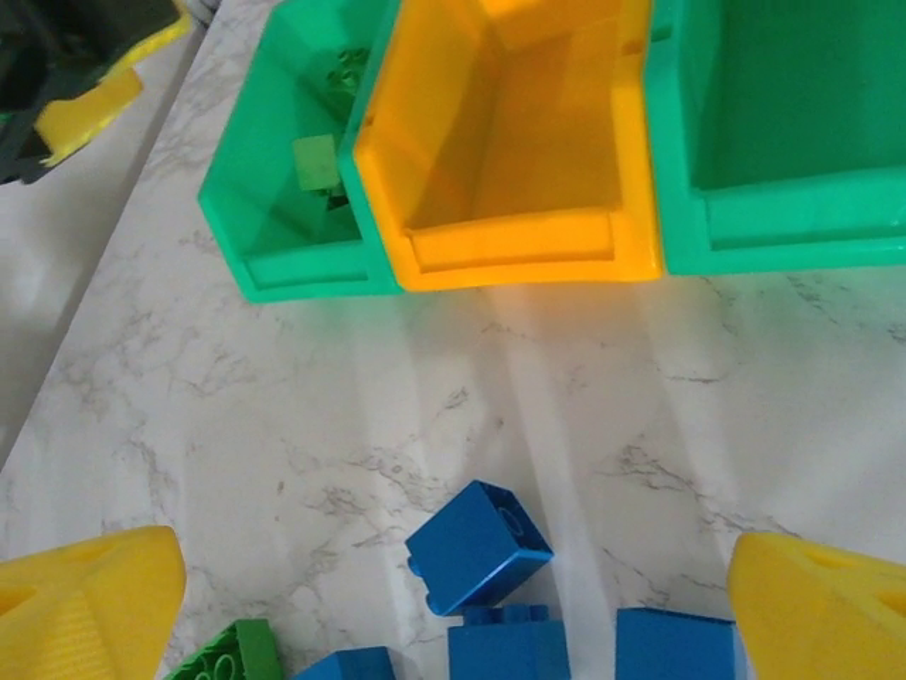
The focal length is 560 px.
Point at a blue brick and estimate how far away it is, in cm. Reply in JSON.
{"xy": [514, 643], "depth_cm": 17.8}
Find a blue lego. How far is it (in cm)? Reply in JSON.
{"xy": [479, 548], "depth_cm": 19.7}
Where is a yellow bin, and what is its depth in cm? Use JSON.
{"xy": [501, 148], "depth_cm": 30.2}
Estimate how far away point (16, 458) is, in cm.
49.0
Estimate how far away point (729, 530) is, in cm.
18.5
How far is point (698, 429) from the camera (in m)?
0.202
